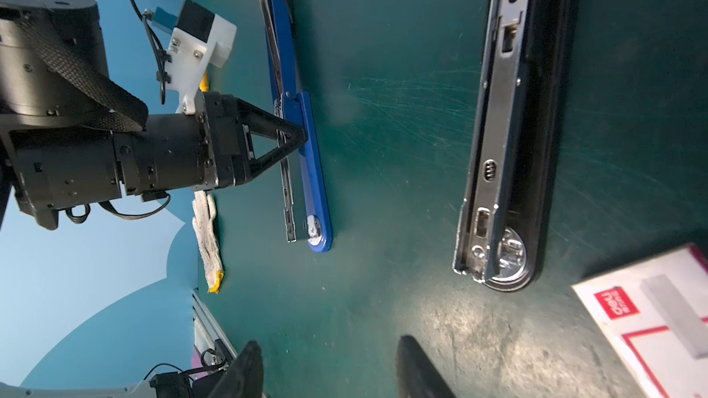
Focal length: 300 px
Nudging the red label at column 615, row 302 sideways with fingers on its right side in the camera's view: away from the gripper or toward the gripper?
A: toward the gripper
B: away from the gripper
A: toward the gripper
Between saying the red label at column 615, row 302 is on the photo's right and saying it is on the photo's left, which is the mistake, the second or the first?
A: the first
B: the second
B: the second
